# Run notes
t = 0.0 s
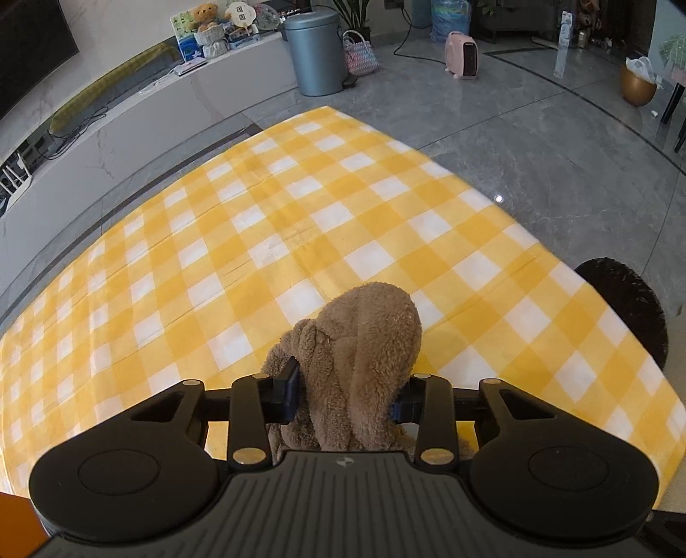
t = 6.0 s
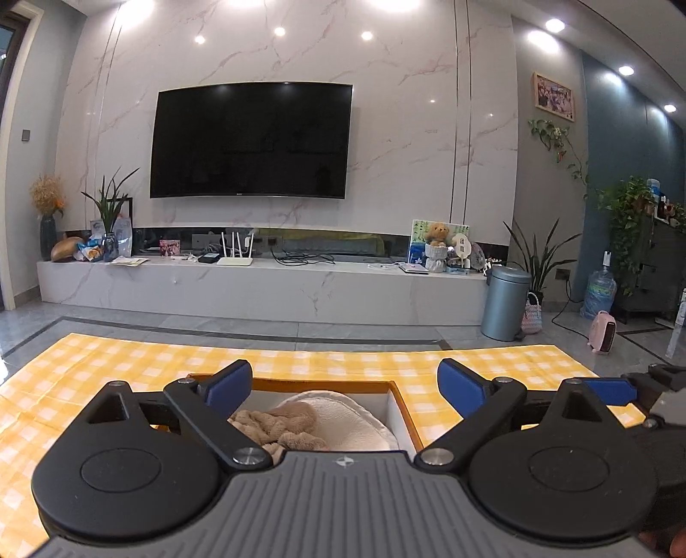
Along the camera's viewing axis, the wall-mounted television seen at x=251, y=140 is 1583 mm out.
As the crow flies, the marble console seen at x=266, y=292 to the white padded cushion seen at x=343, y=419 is 1443 mm.
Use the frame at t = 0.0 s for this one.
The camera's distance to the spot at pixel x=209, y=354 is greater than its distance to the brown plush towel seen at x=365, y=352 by 101 mm.
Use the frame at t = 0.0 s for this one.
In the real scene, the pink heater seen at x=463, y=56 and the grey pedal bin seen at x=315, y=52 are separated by 679 mm, point to point.
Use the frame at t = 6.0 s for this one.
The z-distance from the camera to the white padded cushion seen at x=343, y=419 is 294 mm.
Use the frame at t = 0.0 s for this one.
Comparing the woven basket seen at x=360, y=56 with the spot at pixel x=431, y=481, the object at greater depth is the woven basket seen at x=360, y=56.
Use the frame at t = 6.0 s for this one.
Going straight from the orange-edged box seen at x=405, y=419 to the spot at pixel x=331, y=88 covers 1757 mm.
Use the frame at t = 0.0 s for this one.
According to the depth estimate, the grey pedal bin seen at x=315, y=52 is 1085 mm from the camera.
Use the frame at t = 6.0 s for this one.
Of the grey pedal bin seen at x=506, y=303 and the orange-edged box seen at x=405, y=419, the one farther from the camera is the grey pedal bin.
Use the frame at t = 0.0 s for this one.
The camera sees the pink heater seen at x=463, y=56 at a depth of 1135 mm.
